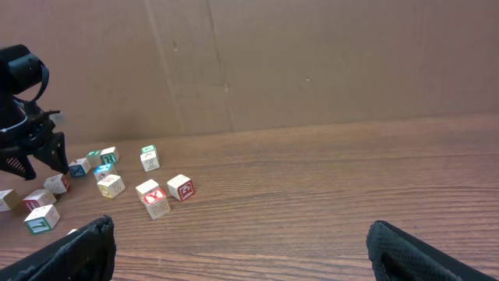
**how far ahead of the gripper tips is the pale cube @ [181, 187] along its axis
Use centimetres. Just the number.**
27.1

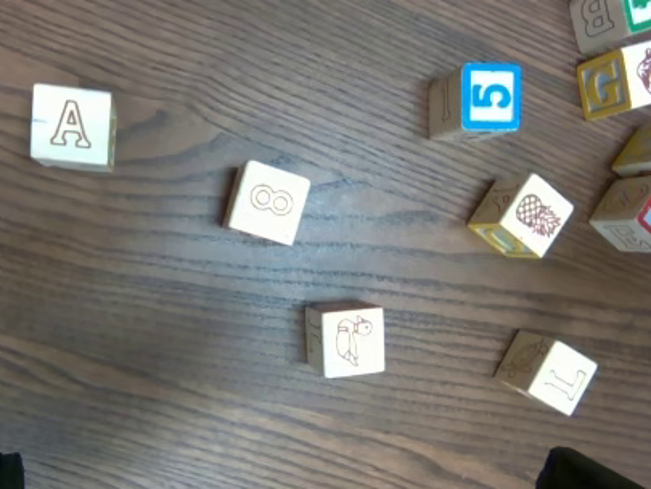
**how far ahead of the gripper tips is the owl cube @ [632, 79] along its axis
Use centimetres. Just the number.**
20.3

